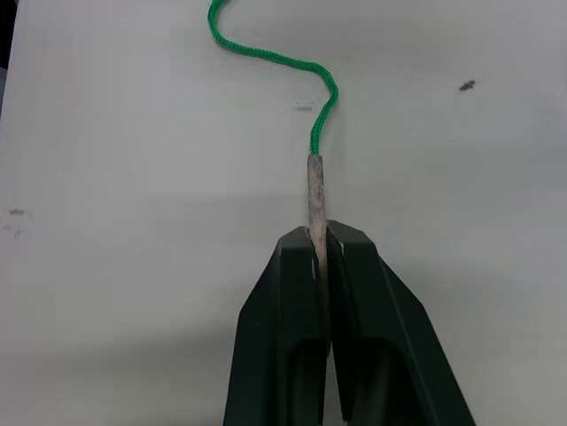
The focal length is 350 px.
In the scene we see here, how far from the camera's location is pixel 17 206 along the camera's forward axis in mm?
109

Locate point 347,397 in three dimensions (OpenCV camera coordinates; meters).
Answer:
(0.012, 0.036, 0.066)

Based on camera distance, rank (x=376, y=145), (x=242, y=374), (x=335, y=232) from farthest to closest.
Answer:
(x=376, y=145) > (x=335, y=232) > (x=242, y=374)

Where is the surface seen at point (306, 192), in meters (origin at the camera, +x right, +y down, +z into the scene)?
(0.007, -0.005, 0.110)

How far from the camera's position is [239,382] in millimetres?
57

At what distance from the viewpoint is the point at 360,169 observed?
0.373ft

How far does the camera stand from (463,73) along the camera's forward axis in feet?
0.43

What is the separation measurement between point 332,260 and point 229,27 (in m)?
0.10

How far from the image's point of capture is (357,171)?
0.11m

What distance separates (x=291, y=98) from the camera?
12.3 centimetres

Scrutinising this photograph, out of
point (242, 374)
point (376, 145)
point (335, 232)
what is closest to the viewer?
point (242, 374)

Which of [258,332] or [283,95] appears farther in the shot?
[283,95]

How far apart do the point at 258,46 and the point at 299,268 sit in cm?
9.5

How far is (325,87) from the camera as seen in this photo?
12.5cm

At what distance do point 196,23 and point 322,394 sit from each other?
13.3 cm

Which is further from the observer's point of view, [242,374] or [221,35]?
[221,35]

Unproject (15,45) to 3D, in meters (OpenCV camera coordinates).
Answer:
(-0.100, -0.061, 0.129)

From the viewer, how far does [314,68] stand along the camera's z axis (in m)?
0.12

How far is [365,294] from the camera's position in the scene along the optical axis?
2.56 inches

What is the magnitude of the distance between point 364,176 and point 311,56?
0.05 m

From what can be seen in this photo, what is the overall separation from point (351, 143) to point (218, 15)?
73 mm
